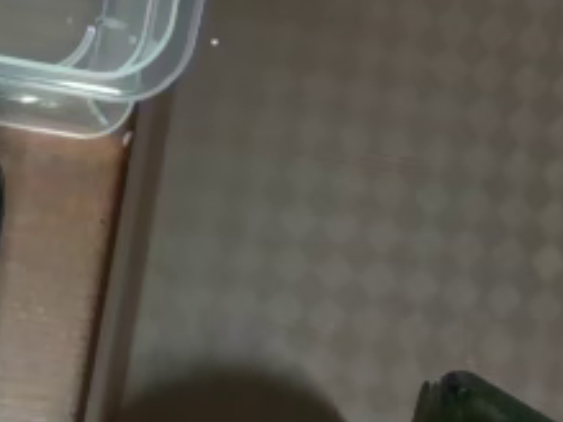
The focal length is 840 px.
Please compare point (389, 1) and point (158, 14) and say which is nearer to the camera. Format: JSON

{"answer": "point (158, 14)"}

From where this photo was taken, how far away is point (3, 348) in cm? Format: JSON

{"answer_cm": 29.7}

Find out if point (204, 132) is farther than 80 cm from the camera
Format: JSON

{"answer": false}

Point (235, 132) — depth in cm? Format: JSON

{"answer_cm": 32.6}

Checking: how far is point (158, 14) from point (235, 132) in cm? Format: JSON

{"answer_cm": 10.6}

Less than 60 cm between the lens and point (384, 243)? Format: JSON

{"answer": true}

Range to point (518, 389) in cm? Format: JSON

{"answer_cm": 36.4}

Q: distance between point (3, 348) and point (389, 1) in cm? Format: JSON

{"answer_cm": 20.4}

